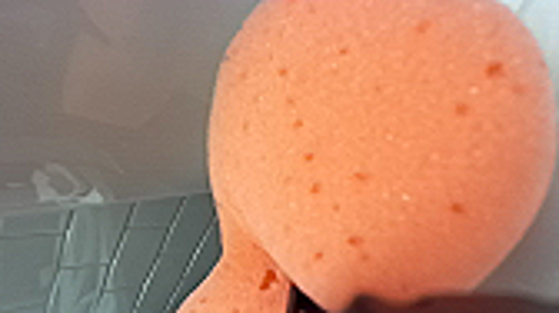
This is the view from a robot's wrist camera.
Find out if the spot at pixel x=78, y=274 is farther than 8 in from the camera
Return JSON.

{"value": true}

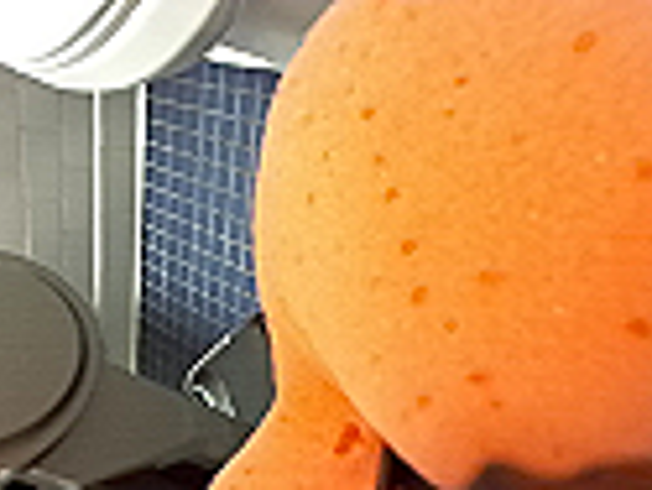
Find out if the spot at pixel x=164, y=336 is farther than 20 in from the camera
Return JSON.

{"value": true}

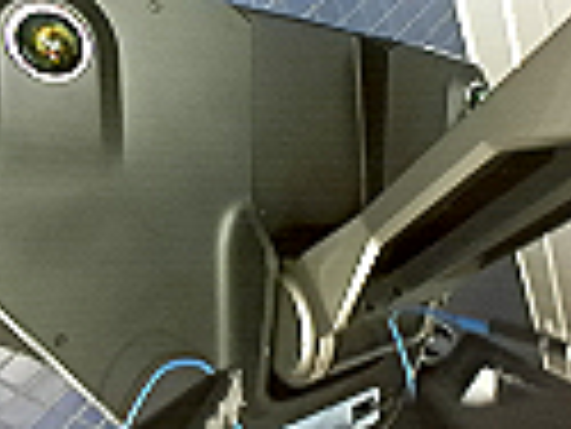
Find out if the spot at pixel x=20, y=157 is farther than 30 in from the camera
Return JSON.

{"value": false}

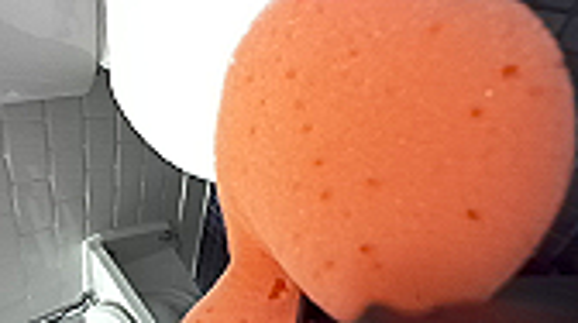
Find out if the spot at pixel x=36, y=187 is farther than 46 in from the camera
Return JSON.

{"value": false}

